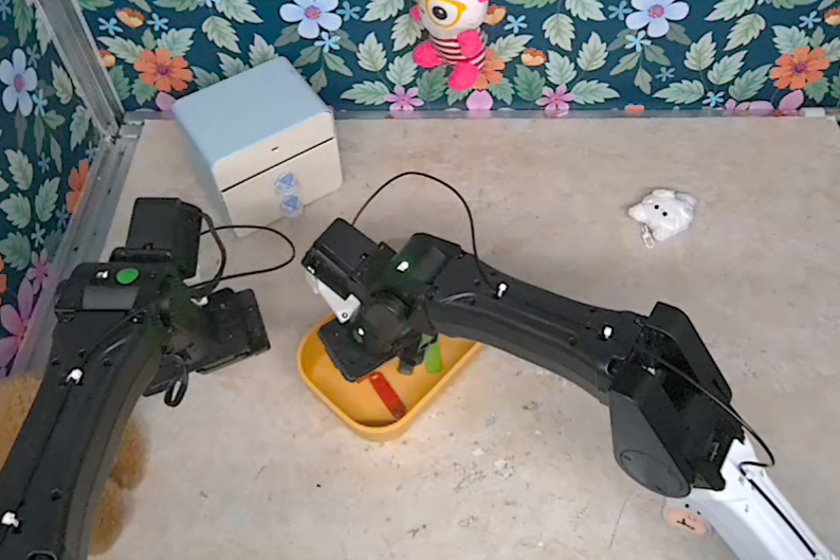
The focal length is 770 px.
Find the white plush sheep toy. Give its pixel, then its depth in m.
(664, 215), 1.063 m
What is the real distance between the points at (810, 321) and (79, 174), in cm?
107.7
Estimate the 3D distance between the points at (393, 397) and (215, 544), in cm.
24.7
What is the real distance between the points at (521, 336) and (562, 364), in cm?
4.0
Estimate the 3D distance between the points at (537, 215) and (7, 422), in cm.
69.1
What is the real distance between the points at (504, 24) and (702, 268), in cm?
44.8
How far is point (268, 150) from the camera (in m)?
0.998
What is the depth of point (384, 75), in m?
1.212
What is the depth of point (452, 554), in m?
0.827
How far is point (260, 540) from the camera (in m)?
0.838
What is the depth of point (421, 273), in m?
0.681
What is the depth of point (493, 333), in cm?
64.0
